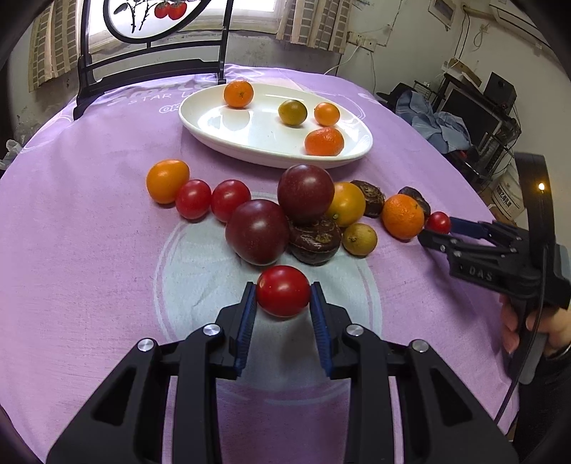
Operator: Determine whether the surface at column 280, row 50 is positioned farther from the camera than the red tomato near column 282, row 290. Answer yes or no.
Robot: Yes
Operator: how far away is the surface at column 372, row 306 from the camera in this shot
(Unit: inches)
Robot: Roughly 5.6 in from the viewpoint.
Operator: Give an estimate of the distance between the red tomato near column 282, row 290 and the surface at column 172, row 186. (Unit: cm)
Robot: Approximately 11.7 cm.
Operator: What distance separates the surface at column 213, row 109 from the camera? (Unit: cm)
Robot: About 27.2 cm.
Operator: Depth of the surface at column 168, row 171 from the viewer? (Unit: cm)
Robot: I'd estimate 15.1 cm.
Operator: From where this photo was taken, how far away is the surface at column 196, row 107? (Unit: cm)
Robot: Roughly 24.5 cm.
